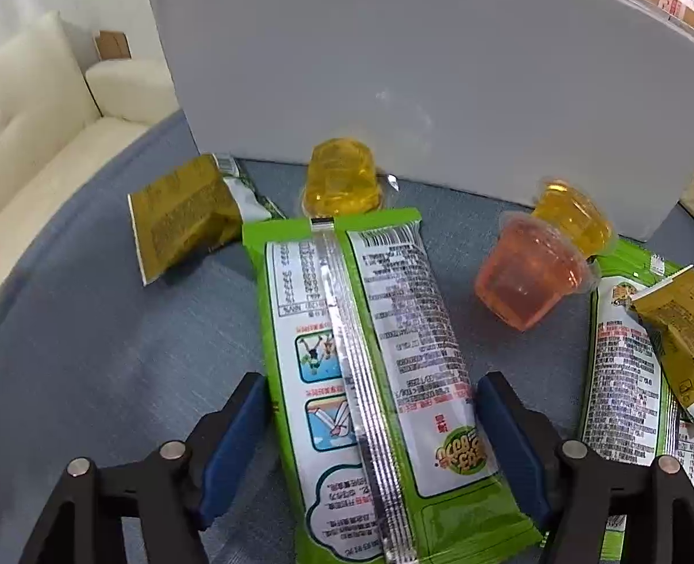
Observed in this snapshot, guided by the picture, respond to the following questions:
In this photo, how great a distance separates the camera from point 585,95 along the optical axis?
104 mm

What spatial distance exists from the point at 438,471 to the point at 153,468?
75mm

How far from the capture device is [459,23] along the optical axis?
0.10m

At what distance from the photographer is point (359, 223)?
140 millimetres

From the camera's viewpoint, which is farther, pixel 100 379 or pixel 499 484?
pixel 100 379

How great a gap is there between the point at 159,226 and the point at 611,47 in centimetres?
20.8

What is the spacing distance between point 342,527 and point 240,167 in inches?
6.91

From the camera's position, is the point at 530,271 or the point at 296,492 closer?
the point at 296,492

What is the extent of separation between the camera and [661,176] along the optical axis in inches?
4.46

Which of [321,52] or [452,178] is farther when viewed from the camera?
[452,178]

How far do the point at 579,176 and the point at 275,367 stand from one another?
0.512 feet

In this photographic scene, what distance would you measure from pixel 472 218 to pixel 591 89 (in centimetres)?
8.6

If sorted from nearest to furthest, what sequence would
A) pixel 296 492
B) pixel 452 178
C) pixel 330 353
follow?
pixel 296 492, pixel 330 353, pixel 452 178

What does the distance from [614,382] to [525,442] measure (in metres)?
0.06

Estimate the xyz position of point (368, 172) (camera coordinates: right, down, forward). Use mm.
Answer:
(9, -48, 149)

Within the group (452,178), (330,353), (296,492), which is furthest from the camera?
(452,178)

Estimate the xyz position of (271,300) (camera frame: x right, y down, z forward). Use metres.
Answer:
(-0.026, 0.006, 0.120)

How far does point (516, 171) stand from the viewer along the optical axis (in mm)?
149

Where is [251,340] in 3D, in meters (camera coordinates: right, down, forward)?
(-0.037, 0.023, 0.133)

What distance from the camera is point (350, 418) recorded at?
3.75 inches

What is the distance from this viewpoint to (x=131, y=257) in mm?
161

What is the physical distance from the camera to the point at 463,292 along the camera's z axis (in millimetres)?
141

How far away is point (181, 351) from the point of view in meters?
0.13
